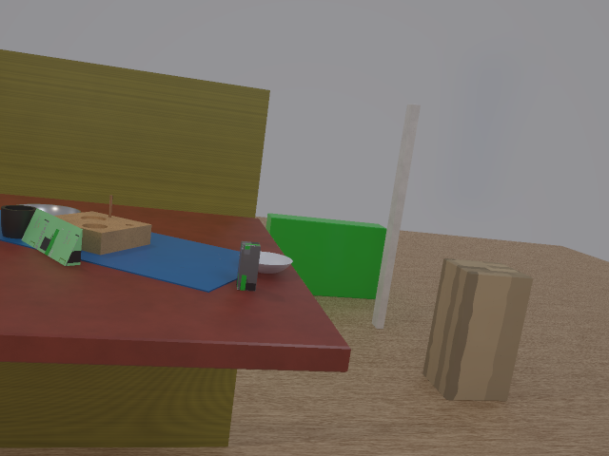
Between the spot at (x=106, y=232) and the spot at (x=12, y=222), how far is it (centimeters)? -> 14.0 centimeters
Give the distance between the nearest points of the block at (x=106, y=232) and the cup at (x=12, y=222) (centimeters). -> 0.5 centimeters
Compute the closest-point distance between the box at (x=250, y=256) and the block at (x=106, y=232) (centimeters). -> 20.3 centimeters
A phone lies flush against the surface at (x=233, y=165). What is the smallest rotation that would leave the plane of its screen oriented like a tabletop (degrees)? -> 90 degrees
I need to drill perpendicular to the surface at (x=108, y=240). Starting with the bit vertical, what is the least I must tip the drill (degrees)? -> 90 degrees
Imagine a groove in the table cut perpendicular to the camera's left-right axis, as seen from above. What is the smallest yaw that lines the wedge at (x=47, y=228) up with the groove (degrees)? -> 49 degrees
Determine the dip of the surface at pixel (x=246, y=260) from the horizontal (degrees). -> 90 degrees
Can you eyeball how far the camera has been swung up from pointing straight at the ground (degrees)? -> 80 degrees
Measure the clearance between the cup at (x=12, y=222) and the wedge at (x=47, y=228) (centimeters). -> 0.5 centimeters
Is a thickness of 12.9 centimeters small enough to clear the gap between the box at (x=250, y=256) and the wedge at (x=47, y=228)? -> yes
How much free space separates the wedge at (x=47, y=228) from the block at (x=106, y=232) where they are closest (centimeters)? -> 0.5 centimeters
